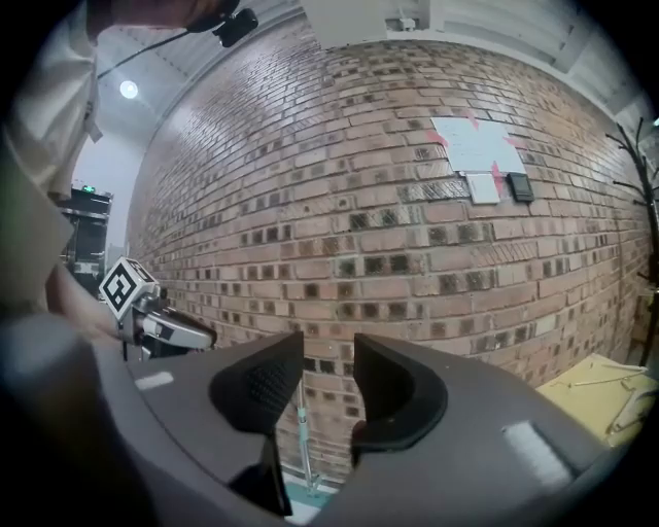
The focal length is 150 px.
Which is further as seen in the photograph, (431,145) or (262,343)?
(431,145)

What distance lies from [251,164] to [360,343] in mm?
733

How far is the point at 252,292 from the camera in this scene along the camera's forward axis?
51.6 centimetres

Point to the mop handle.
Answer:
(303, 432)

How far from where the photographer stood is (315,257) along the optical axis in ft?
1.46

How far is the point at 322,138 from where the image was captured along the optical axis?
45.8 centimetres

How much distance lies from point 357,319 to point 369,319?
31 millimetres

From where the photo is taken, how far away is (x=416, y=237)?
14.33 inches

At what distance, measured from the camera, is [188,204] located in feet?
2.37

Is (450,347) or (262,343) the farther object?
(450,347)

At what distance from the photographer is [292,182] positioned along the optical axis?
483 millimetres

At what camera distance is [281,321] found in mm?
474

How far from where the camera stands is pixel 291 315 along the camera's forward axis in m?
0.46

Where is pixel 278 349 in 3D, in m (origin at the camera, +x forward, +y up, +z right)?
(0.075, -0.049, -0.027)

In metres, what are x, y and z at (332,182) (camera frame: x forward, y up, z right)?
(0.441, 0.230, 0.007)

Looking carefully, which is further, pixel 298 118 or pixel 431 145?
pixel 298 118

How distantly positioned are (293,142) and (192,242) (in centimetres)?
72.5

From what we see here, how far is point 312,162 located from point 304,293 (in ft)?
1.39
